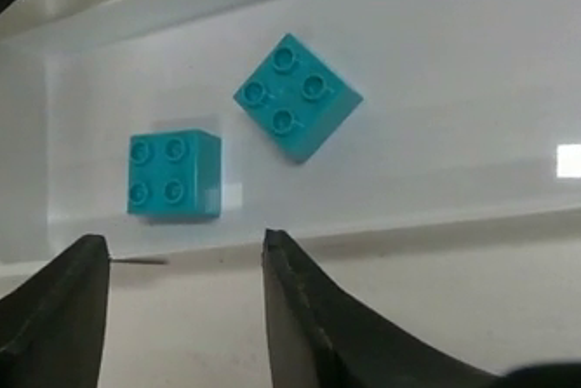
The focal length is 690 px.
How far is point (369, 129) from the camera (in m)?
0.246
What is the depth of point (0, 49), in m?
0.304
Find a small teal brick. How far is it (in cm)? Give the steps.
Location: (296, 98)
Endpoints: (258, 68), (331, 133)
Span in the image = sqrt((331 - 258)^2 + (133 - 68)^2) = 98 px
Real span ≈ 3.5 cm
Depth = focal length * real span / span in the image = 690 * 3.5 / 98 = 24.6 cm
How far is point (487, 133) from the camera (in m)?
0.226
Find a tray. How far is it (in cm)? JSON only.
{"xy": [543, 25], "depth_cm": 22.3}
